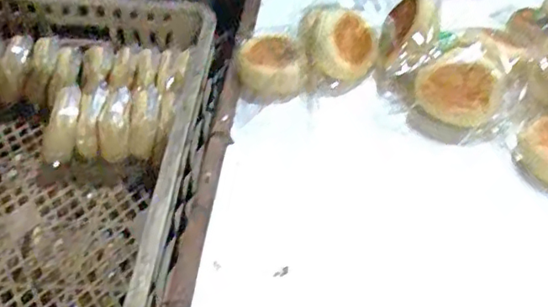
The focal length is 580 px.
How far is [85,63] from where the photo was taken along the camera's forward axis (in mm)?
823

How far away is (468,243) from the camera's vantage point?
542 mm

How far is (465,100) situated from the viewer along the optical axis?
2.026ft

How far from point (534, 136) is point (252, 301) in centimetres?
33.2

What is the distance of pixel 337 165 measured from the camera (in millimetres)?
595

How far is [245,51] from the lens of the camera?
2.176 ft

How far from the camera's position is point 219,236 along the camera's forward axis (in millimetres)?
520

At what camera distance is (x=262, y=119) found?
0.617 metres

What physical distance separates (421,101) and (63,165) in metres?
0.447

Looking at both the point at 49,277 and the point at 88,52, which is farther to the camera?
the point at 88,52

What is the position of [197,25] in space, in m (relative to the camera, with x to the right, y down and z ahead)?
(-0.103, -0.174, 0.789)

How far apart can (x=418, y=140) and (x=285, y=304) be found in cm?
24.5

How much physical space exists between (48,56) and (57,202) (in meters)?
0.209

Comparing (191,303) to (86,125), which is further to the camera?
(86,125)

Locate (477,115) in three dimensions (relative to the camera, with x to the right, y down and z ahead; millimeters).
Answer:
(215, -40, 615)

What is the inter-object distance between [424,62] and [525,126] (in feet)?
0.409

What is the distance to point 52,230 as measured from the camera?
0.717m

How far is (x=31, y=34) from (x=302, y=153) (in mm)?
450

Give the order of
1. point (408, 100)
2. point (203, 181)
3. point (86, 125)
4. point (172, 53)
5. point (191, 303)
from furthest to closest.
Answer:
point (172, 53) > point (86, 125) > point (408, 100) > point (203, 181) > point (191, 303)

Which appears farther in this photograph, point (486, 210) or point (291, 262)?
point (486, 210)

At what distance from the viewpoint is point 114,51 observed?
32.85 inches

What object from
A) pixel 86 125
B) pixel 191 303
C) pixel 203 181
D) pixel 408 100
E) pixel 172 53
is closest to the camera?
pixel 191 303

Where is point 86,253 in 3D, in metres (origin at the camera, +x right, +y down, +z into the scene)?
(-0.221, 0.119, 0.689)
